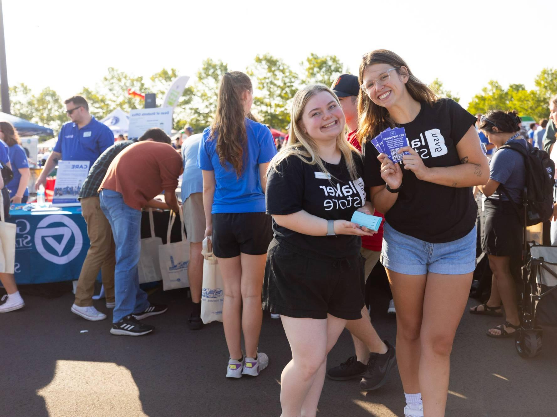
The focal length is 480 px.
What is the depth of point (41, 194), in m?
6.453
